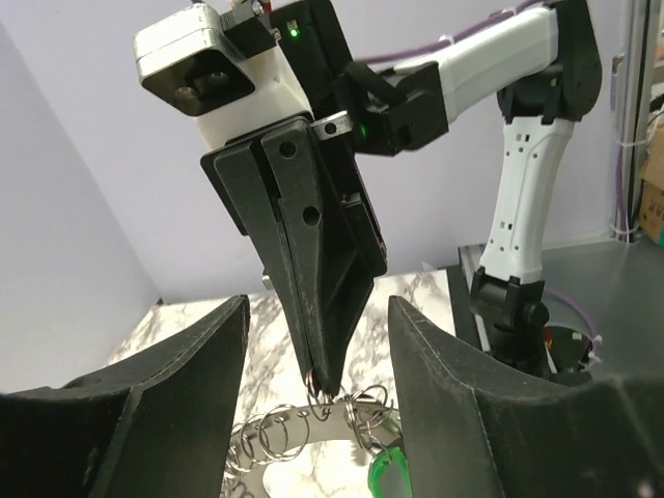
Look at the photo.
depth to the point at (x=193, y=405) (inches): 3.6
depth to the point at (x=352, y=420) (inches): 6.5
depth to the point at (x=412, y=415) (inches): 4.2
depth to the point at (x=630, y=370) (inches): 20.6
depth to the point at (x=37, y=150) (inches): 29.9
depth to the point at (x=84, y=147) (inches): 33.3
